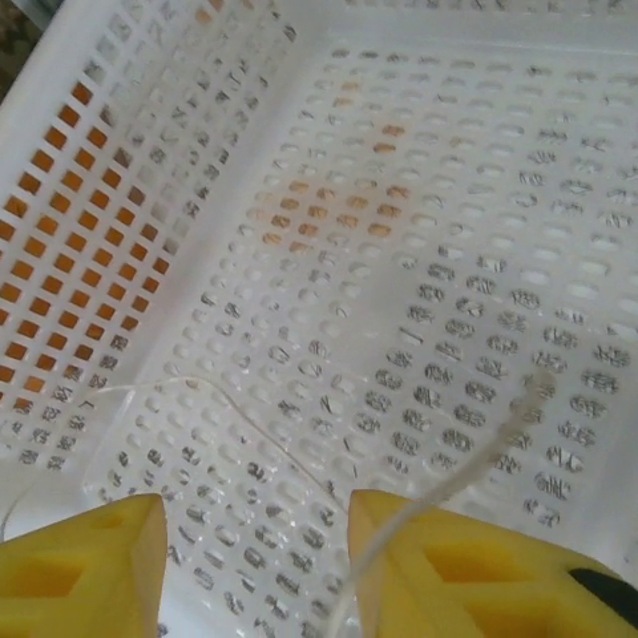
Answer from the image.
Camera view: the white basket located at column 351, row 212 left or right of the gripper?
right
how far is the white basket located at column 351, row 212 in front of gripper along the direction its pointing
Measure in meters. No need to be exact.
About 0.16 m along the axis.
